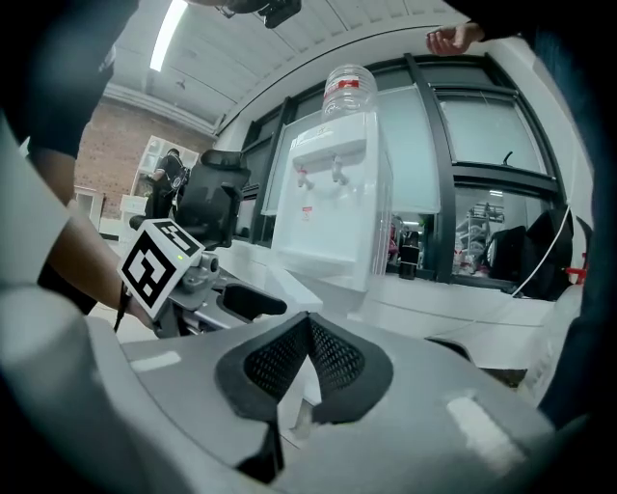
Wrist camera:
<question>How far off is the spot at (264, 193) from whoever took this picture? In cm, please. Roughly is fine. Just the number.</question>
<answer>151</answer>
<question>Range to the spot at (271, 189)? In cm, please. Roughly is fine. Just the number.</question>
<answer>152</answer>
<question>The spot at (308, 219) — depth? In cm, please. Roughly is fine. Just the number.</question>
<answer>40</answer>
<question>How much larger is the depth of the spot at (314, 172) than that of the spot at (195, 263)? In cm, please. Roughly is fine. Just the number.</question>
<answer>27</answer>
